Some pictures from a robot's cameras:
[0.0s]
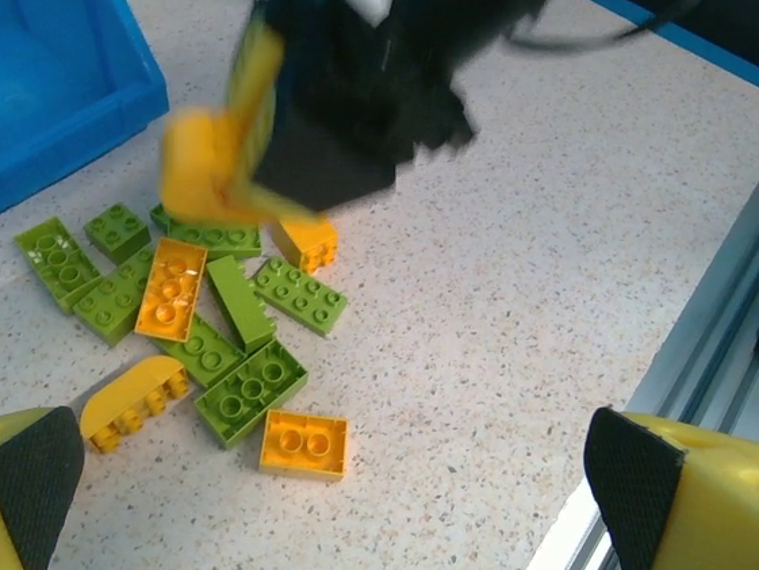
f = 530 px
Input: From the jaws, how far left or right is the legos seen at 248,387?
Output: About 5.2 cm to the left.
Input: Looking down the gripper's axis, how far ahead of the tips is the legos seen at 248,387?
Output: 17.8 cm ahead.
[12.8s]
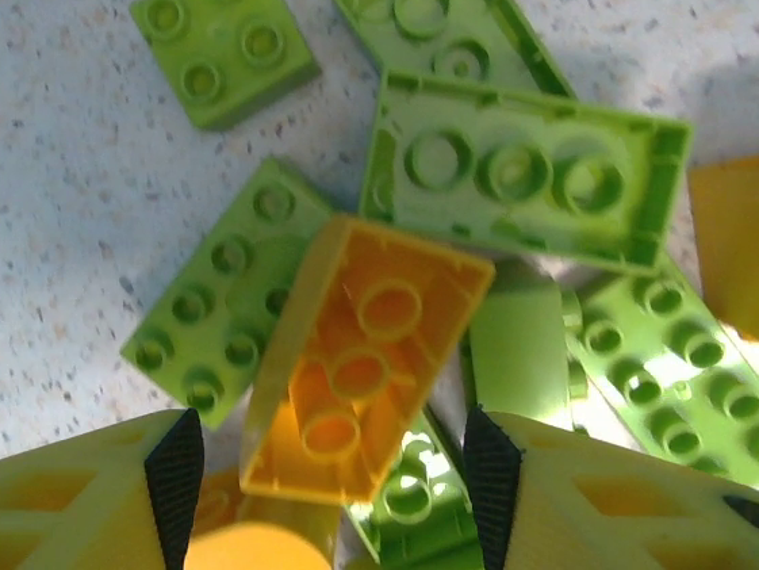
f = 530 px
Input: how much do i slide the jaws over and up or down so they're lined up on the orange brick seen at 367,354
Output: Move 0.7 cm to the right and 0.4 cm up to align with the orange brick seen at 367,354.
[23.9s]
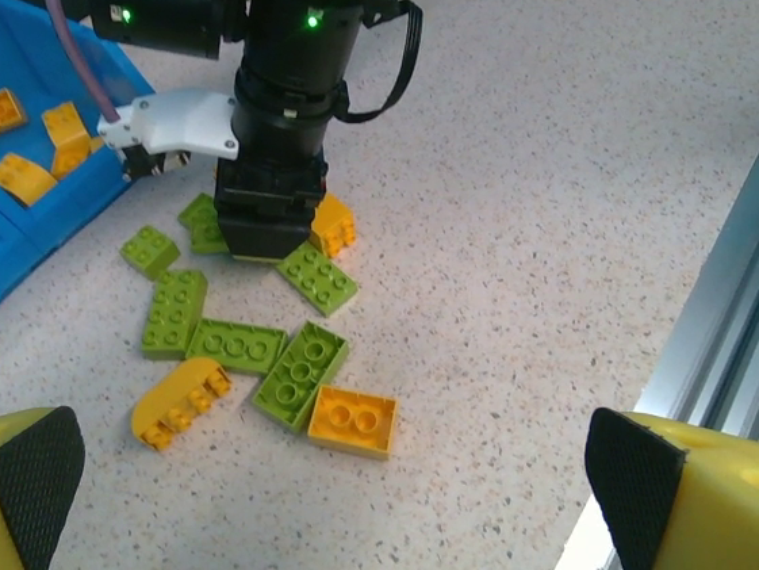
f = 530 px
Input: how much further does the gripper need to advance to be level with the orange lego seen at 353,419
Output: Estimated 16.3 cm.
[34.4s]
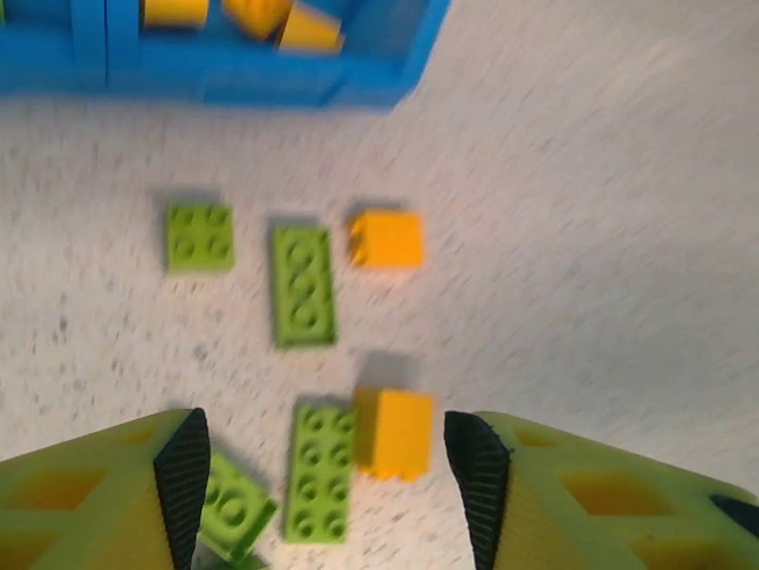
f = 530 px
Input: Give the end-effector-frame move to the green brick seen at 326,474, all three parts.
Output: Approximately 0.3 cm to the left, 14.8 cm down and 11.3 cm forward.
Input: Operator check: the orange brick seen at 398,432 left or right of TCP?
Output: Pretty sure it's right.
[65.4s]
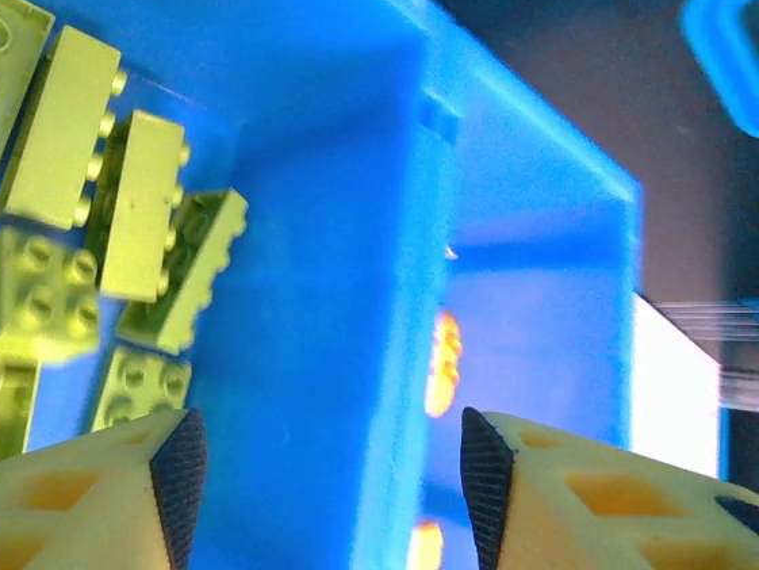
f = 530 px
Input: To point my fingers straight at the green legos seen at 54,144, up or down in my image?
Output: In the picture, up.
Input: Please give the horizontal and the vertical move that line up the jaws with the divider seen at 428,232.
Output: 2.7 cm to the right and 0.6 cm up.
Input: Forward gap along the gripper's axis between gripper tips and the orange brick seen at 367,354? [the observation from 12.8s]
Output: I'd say 1.8 cm.
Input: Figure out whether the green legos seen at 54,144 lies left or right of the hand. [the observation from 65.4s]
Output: Left for the green legos seen at 54,144.
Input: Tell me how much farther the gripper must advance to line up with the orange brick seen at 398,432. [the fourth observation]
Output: 12.0 cm or so.
